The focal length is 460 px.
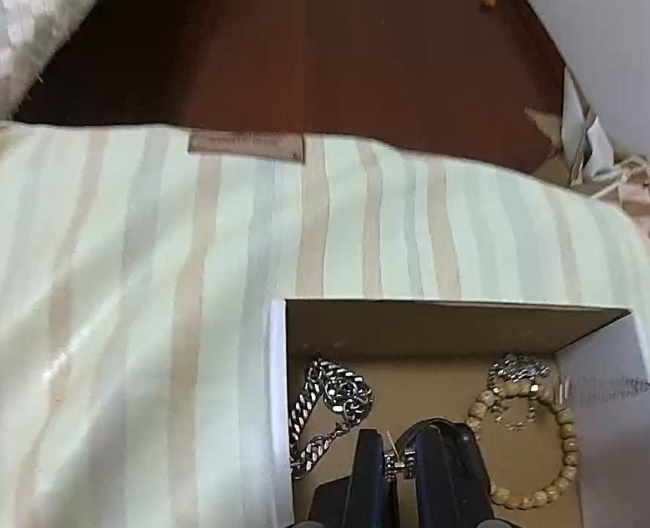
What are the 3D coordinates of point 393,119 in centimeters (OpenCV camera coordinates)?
(14.4, -32.4, 98.6)

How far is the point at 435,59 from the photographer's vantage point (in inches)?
44.59

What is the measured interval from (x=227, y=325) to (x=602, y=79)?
1.23m

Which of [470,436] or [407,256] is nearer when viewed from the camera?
[470,436]

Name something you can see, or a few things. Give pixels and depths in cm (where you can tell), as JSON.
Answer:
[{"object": "heavy silver curb chain", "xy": [328, 413]}, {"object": "cardboard box", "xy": [453, 323], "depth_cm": 19.9}, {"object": "striped cloth", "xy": [91, 300], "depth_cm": 22.0}]

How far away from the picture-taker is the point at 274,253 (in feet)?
0.81

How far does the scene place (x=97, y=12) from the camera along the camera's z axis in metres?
1.01

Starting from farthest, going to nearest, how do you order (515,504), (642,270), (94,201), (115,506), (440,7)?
(440,7), (642,270), (94,201), (515,504), (115,506)

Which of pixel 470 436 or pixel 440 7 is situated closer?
pixel 470 436

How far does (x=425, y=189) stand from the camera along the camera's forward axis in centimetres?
29.4

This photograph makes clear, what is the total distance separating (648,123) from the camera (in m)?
0.85

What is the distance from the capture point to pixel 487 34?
1269 millimetres

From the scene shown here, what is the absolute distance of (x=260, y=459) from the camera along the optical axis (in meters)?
0.20

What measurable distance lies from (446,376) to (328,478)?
0.09 m

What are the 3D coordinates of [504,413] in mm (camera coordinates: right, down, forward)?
(99, 82, 234)

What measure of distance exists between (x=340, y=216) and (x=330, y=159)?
4.7 cm

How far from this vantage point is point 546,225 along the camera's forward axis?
0.987ft

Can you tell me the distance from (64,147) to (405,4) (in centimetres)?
128.0
